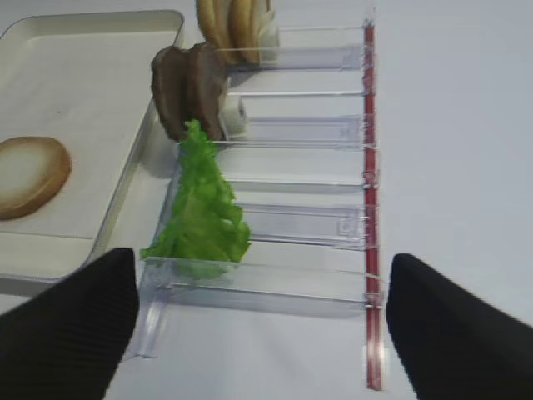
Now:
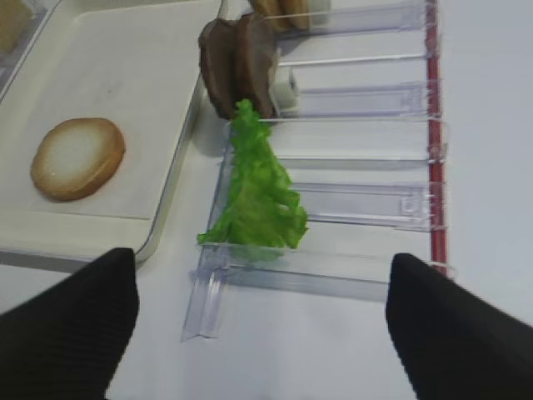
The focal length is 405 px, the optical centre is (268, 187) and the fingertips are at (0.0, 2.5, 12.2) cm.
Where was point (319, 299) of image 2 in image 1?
[261, 316]
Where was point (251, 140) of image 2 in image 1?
[198, 156]
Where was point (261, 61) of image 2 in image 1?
[212, 87]
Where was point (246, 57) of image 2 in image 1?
[196, 82]
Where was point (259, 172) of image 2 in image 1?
[204, 187]
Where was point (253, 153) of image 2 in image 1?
[199, 170]
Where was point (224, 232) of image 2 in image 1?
[168, 249]
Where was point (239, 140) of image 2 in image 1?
[186, 158]
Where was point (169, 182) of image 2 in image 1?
[114, 201]
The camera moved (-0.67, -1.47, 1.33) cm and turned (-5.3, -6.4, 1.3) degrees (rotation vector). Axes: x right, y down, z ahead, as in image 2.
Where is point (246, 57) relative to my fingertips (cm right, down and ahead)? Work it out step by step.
Same point in image 1: (196, 82)
Lens distortion: small
With the camera's turn undone = (196, 82) rotated by (5.3, 6.4, -1.3) degrees = (238, 44)
Shift in y = 44 - 57 = -13 px
Pixels from centre = 44 - 187 = -143 px
Depth = (focal length × move down - pixels from centre × move ahead) / shift = (405 × (-1.47) - (-143) × 1.33) / (-13) = (-595.35 - (-190.19)) / (-13) = -405.16 / (-13) = 31.2 cm
Right of the camera = (x - centre x) × depth / focal length = (246 - 268) × 31.2 / 405 = -1.7 cm
Down from the camera = (y - centre y) × depth / focal length = (57 - 187) × 31.2 / 405 = -10.0 cm
From the fingertips = (right, down, depth) - fingertips = (-1.7, -10.0, 31.2) - (0.0, 2.5, 12.2) = (-1.7, -12.5, 19.0) cm
Is that point where the fingertips would close? no
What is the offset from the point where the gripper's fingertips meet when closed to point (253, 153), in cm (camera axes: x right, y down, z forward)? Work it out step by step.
Same point in image 1: (199, 170)
Lens distortion: small
With the camera's turn undone = (199, 170) rotated by (5.3, 6.4, -1.3) degrees = (244, 134)
Shift in y = 134 - 153 = -19 px
Pixels from centre = 134 - 187 = -53 px
Depth = (focal length × move down - pixels from centre × move ahead) / shift = (405 × (-1.47) - (-53) × 1.33) / (-19) = (-595.35 - (-70.49)) / (-19) = -524.86 / (-19) = 27.6 cm
Right of the camera = (x - centre x) × depth / focal length = (253 - 268) × 27.6 / 405 = -1.0 cm
Down from the camera = (y - centre y) × depth / focal length = (153 - 187) × 27.6 / 405 = -2.3 cm
From the fingertips = (right, down, depth) - fingertips = (-1.0, -2.3, 27.6) - (0.0, 2.5, 12.2) = (-1.0, -4.8, 15.4) cm
Is that point where the fingertips would close? no
